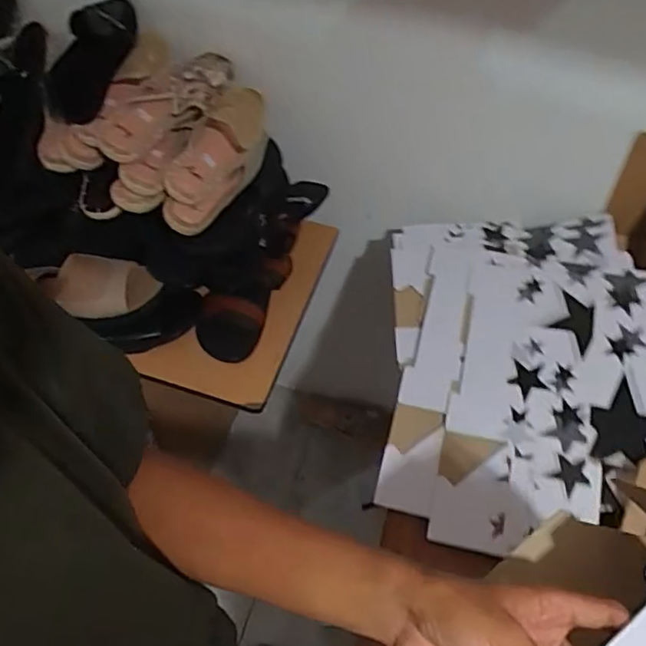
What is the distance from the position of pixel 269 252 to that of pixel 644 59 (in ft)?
2.02

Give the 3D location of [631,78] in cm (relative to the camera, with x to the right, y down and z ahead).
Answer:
(45.1, -35.7, 87.7)

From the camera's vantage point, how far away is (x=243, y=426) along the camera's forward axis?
1.79 m

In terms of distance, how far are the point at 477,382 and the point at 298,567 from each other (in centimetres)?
51.5

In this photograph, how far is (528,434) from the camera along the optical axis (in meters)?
0.81

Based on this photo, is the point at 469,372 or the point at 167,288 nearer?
the point at 469,372

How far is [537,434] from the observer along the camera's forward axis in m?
0.81

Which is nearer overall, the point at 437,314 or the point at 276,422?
the point at 437,314

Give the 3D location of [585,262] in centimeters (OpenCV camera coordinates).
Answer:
(40.8, -9.5, 93.5)

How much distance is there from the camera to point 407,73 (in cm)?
97.9

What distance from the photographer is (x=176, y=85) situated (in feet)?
2.93

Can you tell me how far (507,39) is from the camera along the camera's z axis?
85.8 centimetres

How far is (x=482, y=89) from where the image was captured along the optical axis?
0.98 m

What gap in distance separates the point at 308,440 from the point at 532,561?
129.0cm

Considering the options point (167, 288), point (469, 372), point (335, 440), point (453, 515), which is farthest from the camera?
point (335, 440)

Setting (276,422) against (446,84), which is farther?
(276,422)

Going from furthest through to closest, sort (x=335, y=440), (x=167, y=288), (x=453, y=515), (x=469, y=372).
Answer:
(x=335, y=440) > (x=167, y=288) > (x=469, y=372) > (x=453, y=515)

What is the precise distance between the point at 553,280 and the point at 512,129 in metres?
0.31

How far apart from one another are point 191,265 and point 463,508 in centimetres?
53.7

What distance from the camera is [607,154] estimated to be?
3.451 ft

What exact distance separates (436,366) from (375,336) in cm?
57.2

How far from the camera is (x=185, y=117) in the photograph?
2.834ft

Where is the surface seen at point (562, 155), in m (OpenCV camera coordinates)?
(0.433, -0.302, 1.084)
